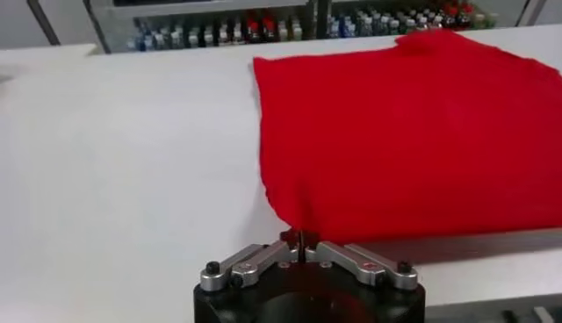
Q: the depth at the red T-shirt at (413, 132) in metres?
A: 0.383
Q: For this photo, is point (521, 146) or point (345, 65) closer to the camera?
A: point (521, 146)
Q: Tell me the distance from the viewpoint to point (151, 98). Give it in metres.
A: 0.485
